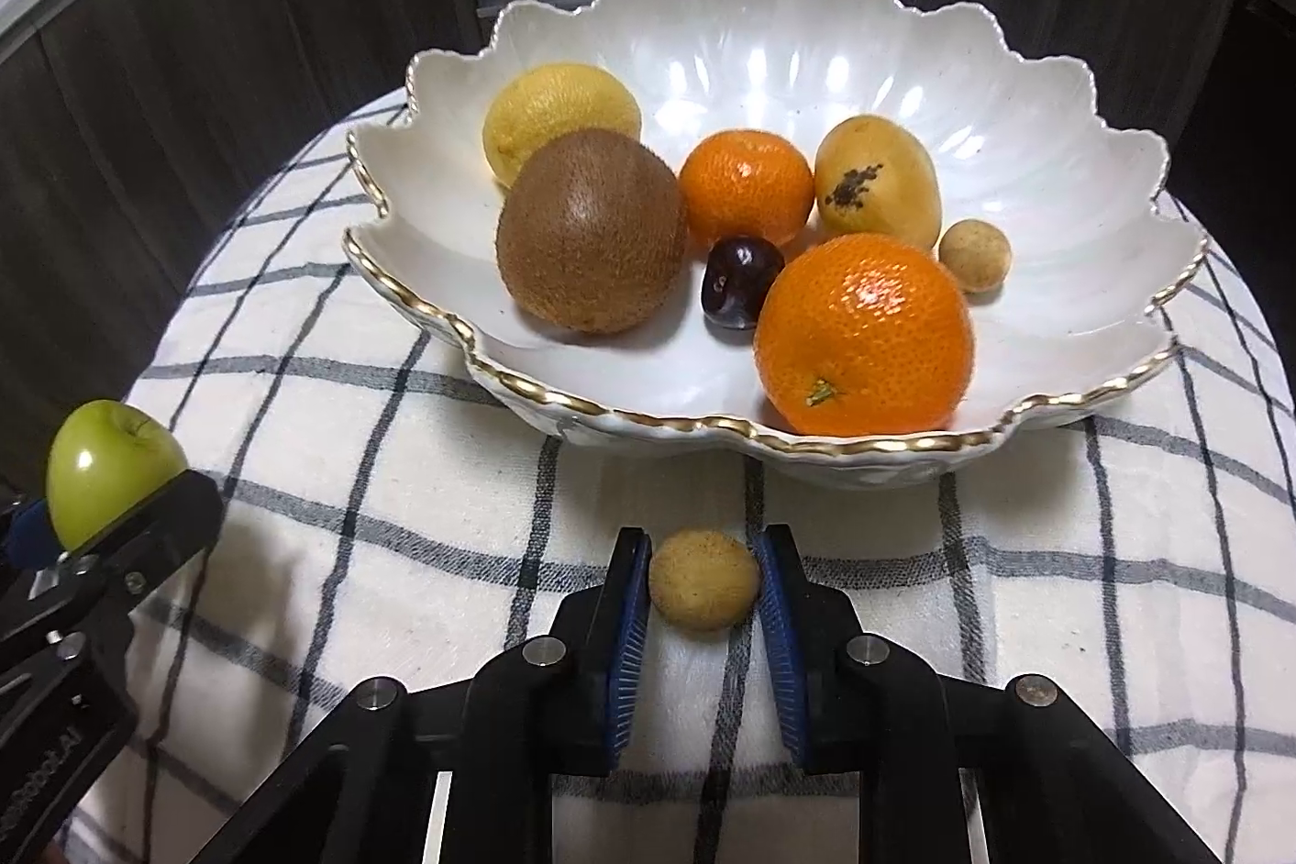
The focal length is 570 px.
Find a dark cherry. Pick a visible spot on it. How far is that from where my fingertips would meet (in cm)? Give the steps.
Where the fingertips would meet: pixel (707, 550), depth ~ 12.9 cm
Dark cherry: pixel (740, 282), depth ~ 15.9 cm
Forward = object depth - fingertip depth = 15.9 - 12.9 = 3.0 cm
Right of the fingertips ~ 1.0 cm
Down from the fingertips ~ -6.8 cm
Straight-line distance = sqrt(forward**2 + right**2 + down**2) = sqrt(3.0**2 + 1.0**2 + (-6.8)**2) = 7.5 cm
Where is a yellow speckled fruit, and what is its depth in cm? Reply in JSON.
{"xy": [877, 180], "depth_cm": 15.3}
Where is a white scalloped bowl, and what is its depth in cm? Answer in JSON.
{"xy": [1040, 166], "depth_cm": 19.3}
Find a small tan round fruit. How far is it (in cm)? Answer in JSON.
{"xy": [703, 579], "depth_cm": 11.3}
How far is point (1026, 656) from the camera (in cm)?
12.1
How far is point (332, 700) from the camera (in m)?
0.11
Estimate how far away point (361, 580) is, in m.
0.14
